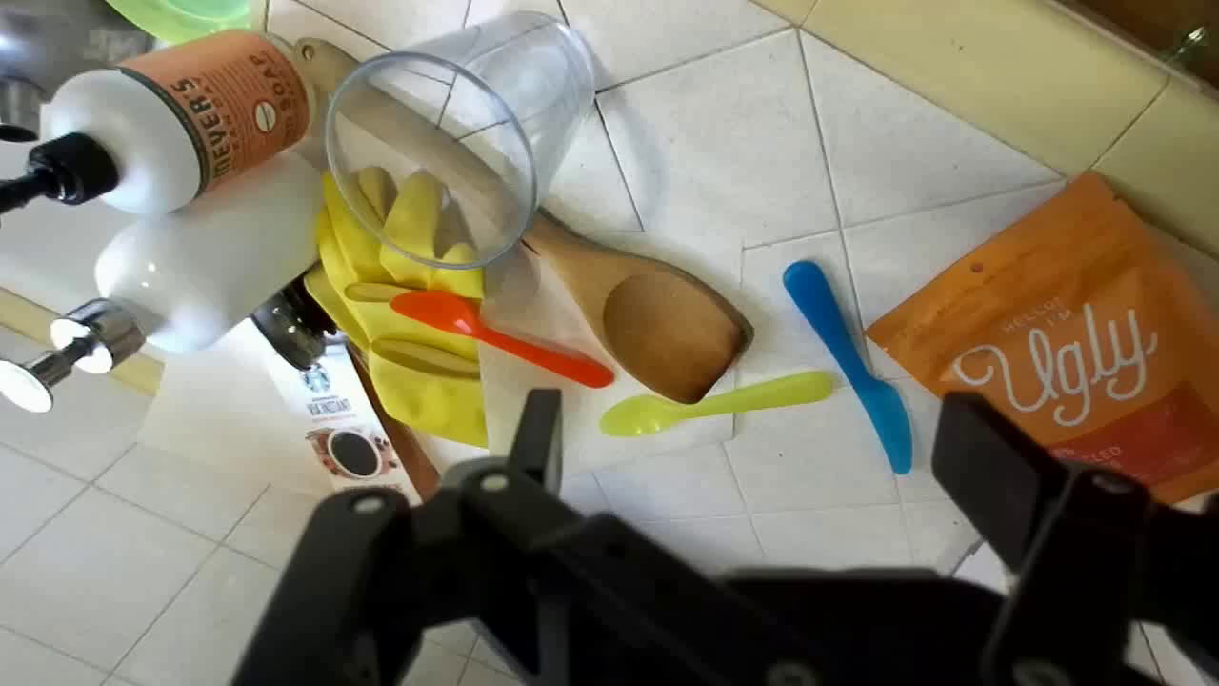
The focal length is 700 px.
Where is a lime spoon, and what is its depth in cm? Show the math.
Pixel: (725, 399)
Edges: (599, 421), (839, 387)
Span in the image = √((839 - 599)² + (421 - 387)²) = 242 px
True span ≈ 16.3 cm
Depth = focal length × true span / span in the image = 700 × 16.3 / 242 = 47.1 cm
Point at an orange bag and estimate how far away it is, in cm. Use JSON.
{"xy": [1077, 353], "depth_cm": 36.9}
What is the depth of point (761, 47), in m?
0.339
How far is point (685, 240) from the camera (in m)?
0.410
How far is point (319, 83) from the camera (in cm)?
39.8
